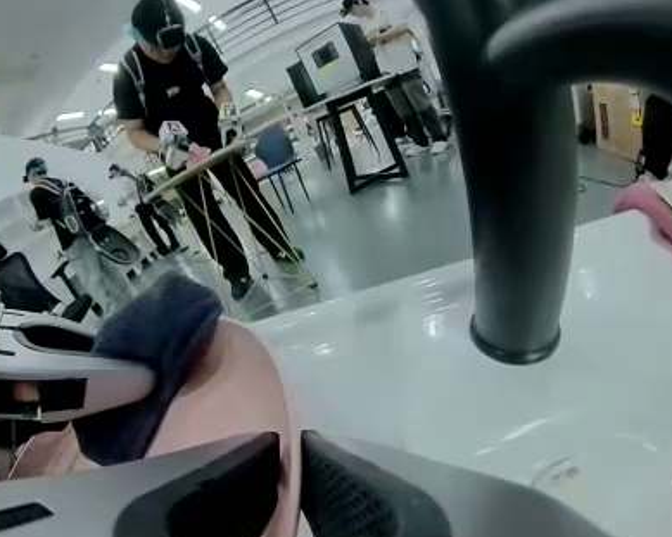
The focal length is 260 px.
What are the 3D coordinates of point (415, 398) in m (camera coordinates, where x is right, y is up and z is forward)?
(0.039, -0.059, 0.113)

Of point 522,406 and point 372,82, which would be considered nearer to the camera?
point 522,406

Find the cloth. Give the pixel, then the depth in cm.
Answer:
[149,351], 13.7 cm

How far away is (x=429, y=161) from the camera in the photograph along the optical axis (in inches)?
90.54

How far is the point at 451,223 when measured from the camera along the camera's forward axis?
129.4 centimetres

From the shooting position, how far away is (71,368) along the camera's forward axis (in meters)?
0.08

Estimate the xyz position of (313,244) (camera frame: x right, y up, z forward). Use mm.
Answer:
(-136, 151, 1622)

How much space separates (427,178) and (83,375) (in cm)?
215.1

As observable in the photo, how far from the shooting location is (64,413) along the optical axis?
76 millimetres

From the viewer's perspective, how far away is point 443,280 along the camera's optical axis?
0.16 m

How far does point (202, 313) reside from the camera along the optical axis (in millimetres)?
162

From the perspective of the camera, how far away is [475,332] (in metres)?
0.13

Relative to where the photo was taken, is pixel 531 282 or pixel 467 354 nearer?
pixel 531 282

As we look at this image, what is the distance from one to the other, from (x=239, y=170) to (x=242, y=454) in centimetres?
136.9

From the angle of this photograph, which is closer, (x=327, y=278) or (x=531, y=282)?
(x=531, y=282)

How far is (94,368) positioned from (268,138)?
101.89 inches

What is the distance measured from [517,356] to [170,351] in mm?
198

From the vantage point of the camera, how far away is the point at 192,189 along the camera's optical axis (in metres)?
1.11
